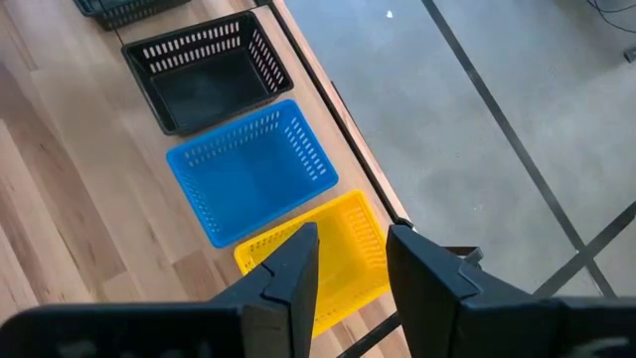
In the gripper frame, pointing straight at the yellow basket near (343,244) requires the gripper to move down.
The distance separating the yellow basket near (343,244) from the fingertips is 33 centimeters.
